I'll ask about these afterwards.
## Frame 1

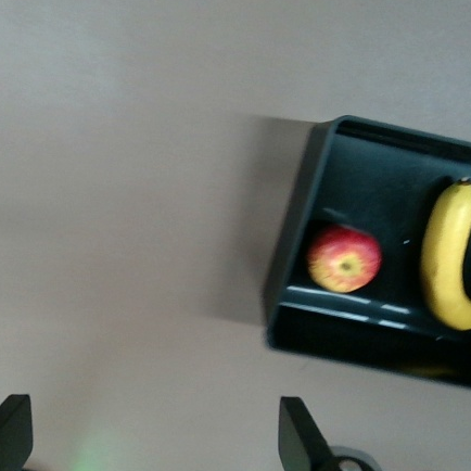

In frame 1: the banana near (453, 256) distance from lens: 46.2 cm
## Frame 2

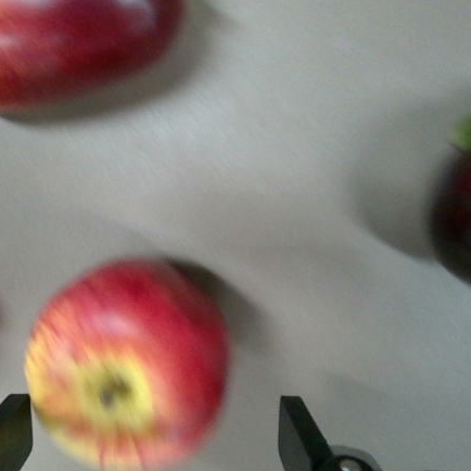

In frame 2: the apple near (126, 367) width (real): 6.8 cm
